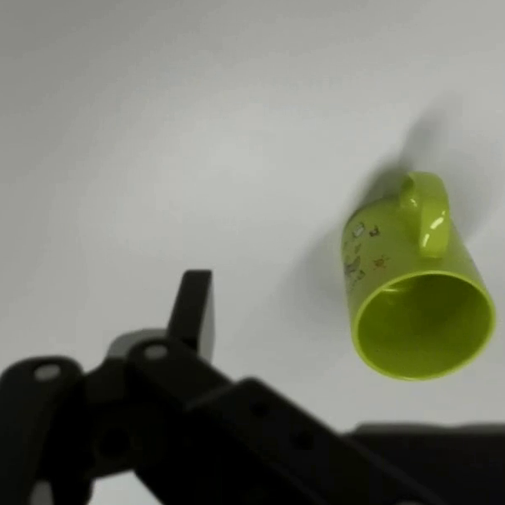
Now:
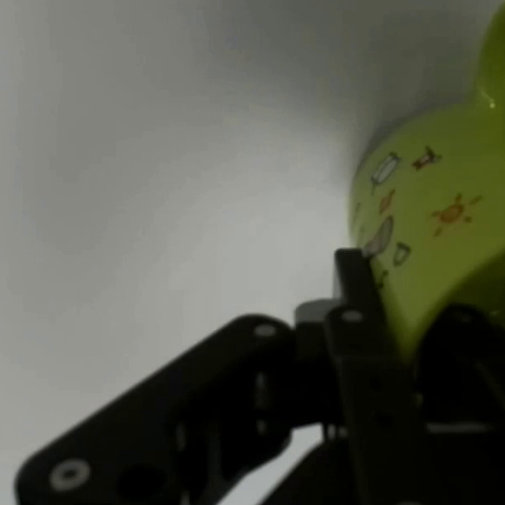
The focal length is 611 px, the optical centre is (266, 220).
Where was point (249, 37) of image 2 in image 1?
[5, 17]
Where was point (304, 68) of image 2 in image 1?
[38, 31]
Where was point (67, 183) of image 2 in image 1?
out of view
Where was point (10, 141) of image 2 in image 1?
out of view
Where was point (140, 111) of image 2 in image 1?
out of view
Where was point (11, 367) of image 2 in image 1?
out of view
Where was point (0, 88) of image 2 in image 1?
out of view
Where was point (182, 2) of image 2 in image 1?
out of view
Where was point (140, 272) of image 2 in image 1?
out of view
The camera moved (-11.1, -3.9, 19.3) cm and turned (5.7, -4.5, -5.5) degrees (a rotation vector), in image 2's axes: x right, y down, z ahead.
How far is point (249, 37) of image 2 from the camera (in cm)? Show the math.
Match in image 1: (5, 17)
Lens distortion: small
Corrected for the turn = (5, 17) rotated by (-5.7, 4.5, 5.5) degrees = (83, 67)
Disparity in x = 83 − 249 = -166 px
Pixels from centre = 83 − 266 = -183 px
Depth = (focal length × move right − pixels from centre × move ahead) ÷ disparity = (611 × (-11.1) − (-183) × 19.3) ÷ (-166) = (-6782.1 − (-3531.9)) ÷ (-166) = -3250.2 ÷ (-166) = 19.6 cm
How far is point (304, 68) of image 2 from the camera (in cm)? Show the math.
Match in image 1: (38, 31)
Lens distortion: small
Corrected for the turn = (38, 31) rotated by (-5.7, 4.5, 5.5) degrees = (112, 82)
Disparity in x = 112 − 304 = -192 px
Pixels from centre = 112 − 266 = -154 px
Depth = (focal length × move right − pixels from centre × move ahead) ÷ disparity = (611 × (-11.1) − (-154) × 19.3) ÷ (-192) = (-6782.1 − (-2972.2)) ÷ (-192) = -3809.9 ÷ (-192) = 19.8 cm
